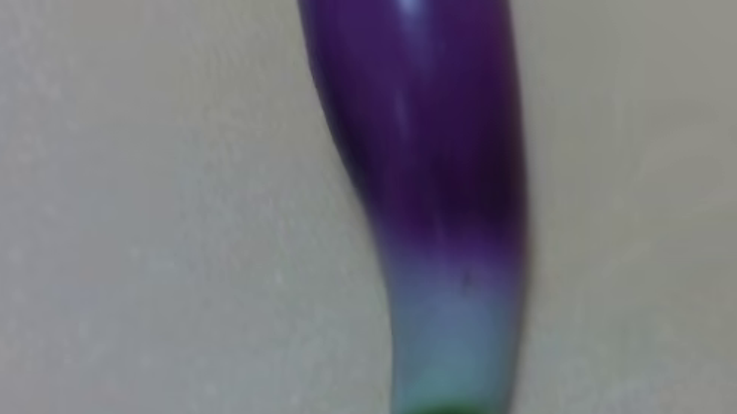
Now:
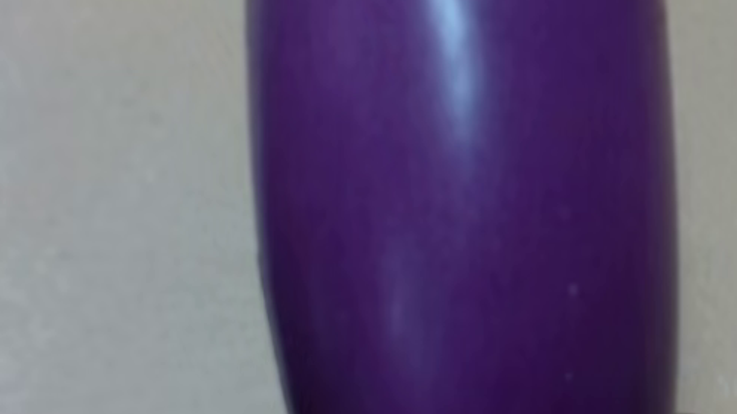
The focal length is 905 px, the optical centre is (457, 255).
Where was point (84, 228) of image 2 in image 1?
[115, 48]
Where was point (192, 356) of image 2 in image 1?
[199, 158]
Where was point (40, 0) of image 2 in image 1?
out of view
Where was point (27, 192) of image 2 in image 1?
[70, 15]
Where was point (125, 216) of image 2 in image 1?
[150, 40]
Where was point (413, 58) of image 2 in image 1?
out of view
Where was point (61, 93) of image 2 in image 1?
out of view
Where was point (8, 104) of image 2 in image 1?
out of view
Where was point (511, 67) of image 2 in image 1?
out of view
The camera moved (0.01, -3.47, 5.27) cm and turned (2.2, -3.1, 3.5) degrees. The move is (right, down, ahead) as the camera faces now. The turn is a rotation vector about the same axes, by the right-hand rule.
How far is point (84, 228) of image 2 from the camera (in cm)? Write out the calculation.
Same point in image 1: (115, 48)
Lens distortion: small
Corrected for the turn = (115, 48) rotated by (-2.2, 3.1, -3.5) degrees = (162, 107)
Parallax in y = 107 - 228 = -121 px
Pixels from centre = 107 - 255 = -148 px
Depth = (focal length * move down - pixels from centre * move ahead) / parallax = (905 * (-3.47) - (-148) * 5.27) / (-121) = (-3140.35 - (-779.96)) / (-121) = -2360.39 / (-121) = 19.5 cm
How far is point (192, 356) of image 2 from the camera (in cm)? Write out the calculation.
Same point in image 1: (199, 158)
Lens distortion: small
Corrected for the turn = (199, 158) rotated by (-2.2, 3.1, -3.5) degrees = (248, 208)
Parallax in y = 208 - 356 = -148 px
Pixels from centre = 208 - 255 = -47 px
Depth = (focal length * move down - pixels from centre * move ahead) / parallax = (905 * (-3.47) - (-47) * 5.27) / (-148) = (-3140.35 - (-247.69)) / (-148) = -2892.66 / (-148) = 19.5 cm
